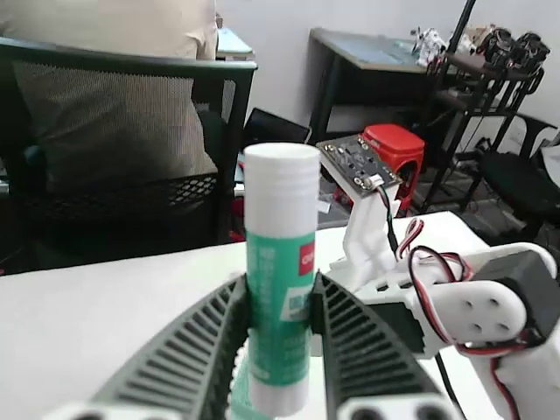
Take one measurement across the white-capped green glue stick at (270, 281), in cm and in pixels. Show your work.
Physical size ≈ 2.1 cm
Edges: (247, 280), (313, 283)
Apparent size = √((313 − 247)² + (283 − 280)²) = 66 px
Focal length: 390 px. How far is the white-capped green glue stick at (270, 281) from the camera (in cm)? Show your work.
Depth = focal length × physical size / apparent size = 390 × 2.1 / 66 = 12.4 cm
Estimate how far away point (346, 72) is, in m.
2.29
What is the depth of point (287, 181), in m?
0.11
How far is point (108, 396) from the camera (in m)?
0.08
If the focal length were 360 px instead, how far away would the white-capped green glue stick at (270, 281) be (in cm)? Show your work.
Depth = focal length × physical size / apparent size = 360 × 2.1 / 66 = 11.5 cm
